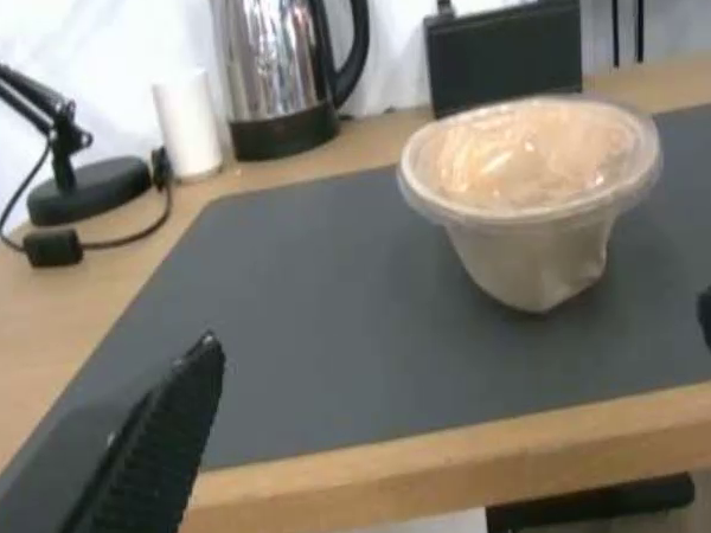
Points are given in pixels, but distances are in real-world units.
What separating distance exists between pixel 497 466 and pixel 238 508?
4.60 inches

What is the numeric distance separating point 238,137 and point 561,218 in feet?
1.894

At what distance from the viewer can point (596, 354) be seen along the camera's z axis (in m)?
0.287

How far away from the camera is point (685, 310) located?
299 mm

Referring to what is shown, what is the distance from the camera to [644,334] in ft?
0.958

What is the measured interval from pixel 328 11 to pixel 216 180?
265mm

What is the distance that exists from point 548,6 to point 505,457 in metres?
0.586

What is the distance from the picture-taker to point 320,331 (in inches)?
14.67

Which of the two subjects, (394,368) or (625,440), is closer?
(625,440)

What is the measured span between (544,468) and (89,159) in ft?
2.948

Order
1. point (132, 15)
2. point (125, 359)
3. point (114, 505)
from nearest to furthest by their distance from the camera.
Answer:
point (114, 505) → point (125, 359) → point (132, 15)

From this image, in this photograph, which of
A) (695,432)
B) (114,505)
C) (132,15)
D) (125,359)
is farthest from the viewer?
(132,15)

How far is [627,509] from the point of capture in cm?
128.6

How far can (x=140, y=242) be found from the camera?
59.5 centimetres

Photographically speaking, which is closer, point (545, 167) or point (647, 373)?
point (647, 373)

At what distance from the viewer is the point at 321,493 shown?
0.258 meters

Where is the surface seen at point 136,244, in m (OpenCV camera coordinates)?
(-0.217, -0.016, 0.598)

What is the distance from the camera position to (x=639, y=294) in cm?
32.2

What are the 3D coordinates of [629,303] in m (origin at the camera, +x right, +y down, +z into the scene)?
(0.158, 0.016, 0.318)

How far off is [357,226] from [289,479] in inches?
10.35

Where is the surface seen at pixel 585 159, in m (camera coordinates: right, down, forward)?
(0.156, -0.054, 0.377)

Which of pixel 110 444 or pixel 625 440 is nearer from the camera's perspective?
pixel 110 444

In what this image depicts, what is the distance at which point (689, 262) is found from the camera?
33.9cm
